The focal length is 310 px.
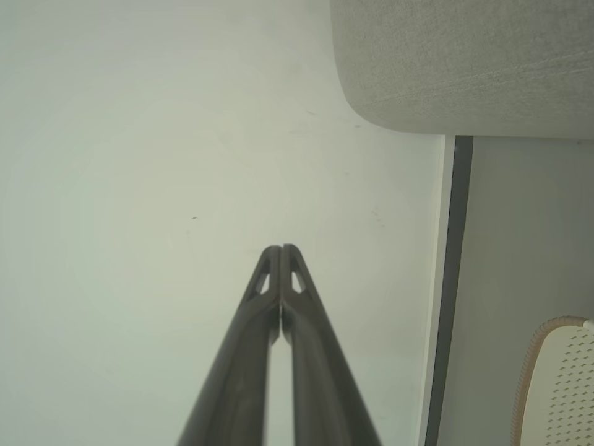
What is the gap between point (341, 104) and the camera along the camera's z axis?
1.819ft

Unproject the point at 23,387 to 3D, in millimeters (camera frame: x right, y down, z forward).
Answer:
(-594, 358, 621)

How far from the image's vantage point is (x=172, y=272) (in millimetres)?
600

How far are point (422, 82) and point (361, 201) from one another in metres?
0.379

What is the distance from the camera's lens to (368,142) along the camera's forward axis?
0.583 meters

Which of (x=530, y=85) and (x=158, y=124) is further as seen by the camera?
(x=158, y=124)

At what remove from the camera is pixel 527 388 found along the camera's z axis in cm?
39.2

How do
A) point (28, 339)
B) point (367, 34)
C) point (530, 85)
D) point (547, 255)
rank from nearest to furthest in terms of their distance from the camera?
point (530, 85), point (367, 34), point (547, 255), point (28, 339)

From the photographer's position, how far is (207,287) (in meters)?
0.619

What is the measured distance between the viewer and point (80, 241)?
1.829 ft

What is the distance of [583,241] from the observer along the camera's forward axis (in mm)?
409

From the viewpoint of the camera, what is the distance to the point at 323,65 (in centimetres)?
53.1

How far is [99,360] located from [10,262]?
264mm

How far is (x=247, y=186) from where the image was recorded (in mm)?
573

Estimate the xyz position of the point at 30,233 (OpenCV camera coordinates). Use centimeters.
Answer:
(-49.5, 2.0, 54.1)

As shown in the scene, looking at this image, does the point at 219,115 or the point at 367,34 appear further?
the point at 219,115

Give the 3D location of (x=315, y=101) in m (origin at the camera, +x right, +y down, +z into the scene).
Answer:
(0.034, -0.219, 0.547)

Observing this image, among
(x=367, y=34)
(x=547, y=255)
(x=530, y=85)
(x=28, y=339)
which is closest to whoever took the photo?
(x=530, y=85)

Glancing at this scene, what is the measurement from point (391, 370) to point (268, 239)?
0.464 metres

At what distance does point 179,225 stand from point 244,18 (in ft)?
1.244

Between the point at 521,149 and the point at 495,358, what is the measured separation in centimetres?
40.8

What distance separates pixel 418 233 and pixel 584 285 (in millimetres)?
286

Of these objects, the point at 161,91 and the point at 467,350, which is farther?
the point at 467,350
